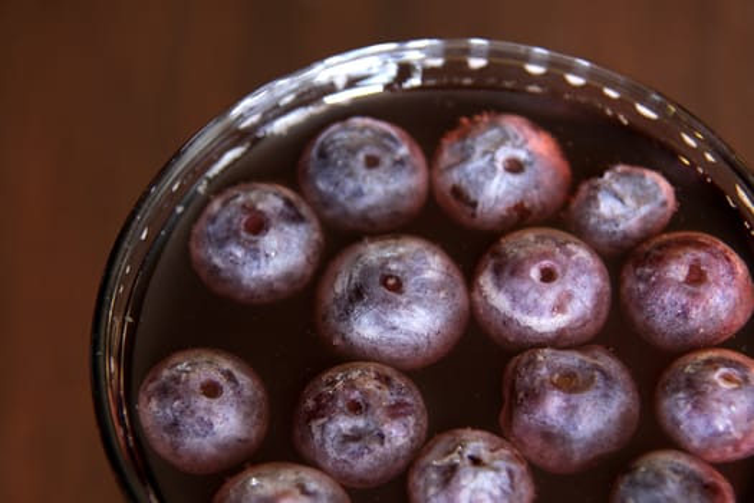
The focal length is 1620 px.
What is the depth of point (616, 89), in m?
0.188
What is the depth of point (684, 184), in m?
0.183
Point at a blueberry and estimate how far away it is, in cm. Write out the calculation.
Position in the image: (392, 302)
Edges: (316, 299), (467, 305)
Apparent span = √((467 − 316)² + (305 − 299)²) = 151 px
Real span ≈ 1.6 cm
Distance from the camera = focal length × real span ÷ apparent span = 1620 × 1.6 ÷ 151 = 17.2 cm
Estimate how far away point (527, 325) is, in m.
0.171
